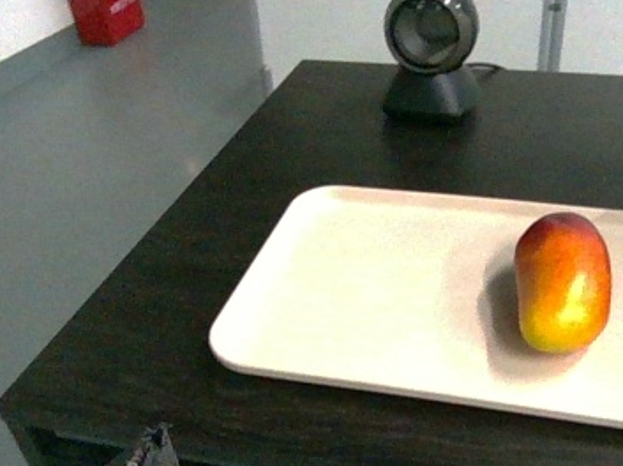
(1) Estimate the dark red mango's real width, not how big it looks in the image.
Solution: I'd estimate 5.7cm.
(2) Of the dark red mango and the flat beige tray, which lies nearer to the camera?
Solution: Looks like the dark red mango.
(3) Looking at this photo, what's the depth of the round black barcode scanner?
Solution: Maybe 69.9cm.
